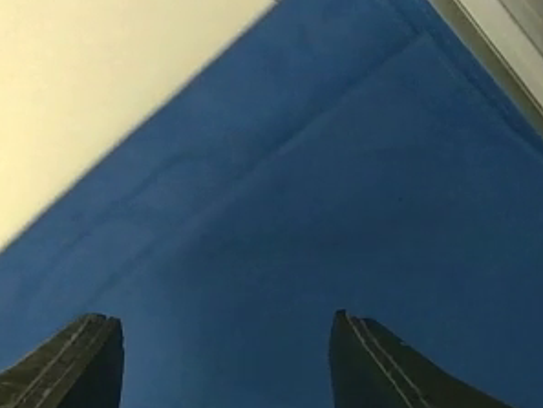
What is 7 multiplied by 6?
7 multiplied by 6 is 42.
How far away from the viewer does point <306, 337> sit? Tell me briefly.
Estimated at 19.1 cm.
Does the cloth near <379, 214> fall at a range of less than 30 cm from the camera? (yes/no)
Yes
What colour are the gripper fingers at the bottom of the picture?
The gripper fingers are dark, close to black.
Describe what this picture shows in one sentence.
A close view from above shows a creased blue cloth lying between a pale cream surface at the upper left and a light-coloured edge at the upper right, with two dark gripper fingers at the bottom.
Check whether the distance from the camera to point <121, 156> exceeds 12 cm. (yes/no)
Yes
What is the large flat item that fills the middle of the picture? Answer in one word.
Cloth
